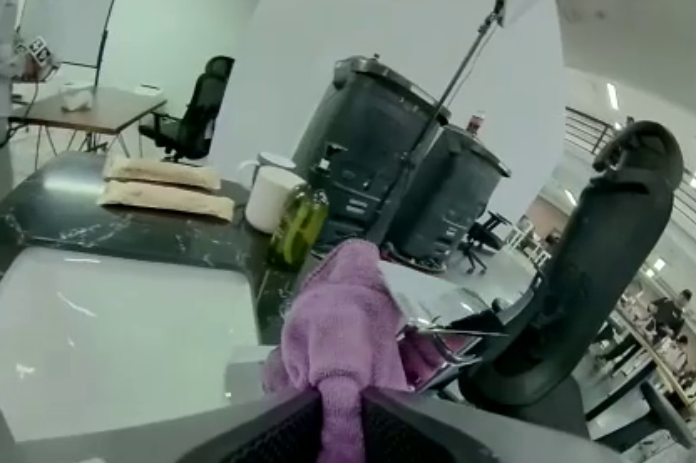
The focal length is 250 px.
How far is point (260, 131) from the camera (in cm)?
79.4
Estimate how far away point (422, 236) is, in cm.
172.0
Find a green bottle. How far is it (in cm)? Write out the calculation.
Position in the image: (295, 236)
Edge pixels: (283, 267), (325, 160)
Size in the image = √((325 - 283)² + (267 - 160)²) = 115 px
Physical size ≈ 16.1 cm
Depth = focal length × physical size / size in the image = 250 × 16.1 / 115 = 35.0 cm
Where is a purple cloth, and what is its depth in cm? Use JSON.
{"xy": [343, 323], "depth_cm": 11.6}
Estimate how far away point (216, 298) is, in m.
0.295
